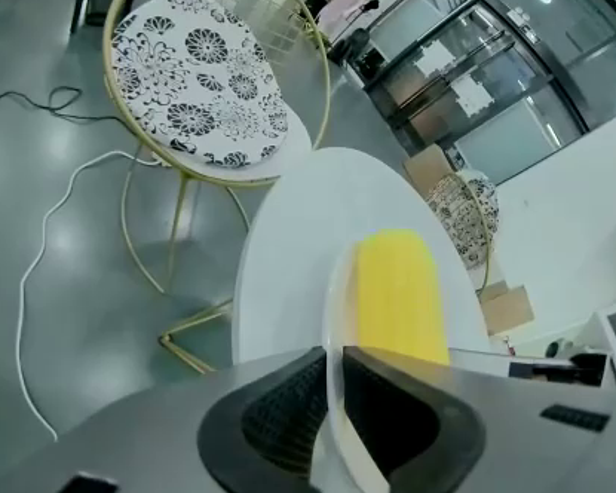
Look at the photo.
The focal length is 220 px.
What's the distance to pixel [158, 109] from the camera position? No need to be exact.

29 centimeters

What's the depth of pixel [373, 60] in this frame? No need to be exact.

313 centimeters

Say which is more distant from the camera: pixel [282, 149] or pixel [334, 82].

pixel [334, 82]

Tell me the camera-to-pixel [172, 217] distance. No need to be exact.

73 centimeters

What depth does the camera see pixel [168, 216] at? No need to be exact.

72 centimeters

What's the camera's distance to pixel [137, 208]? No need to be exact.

66 centimeters

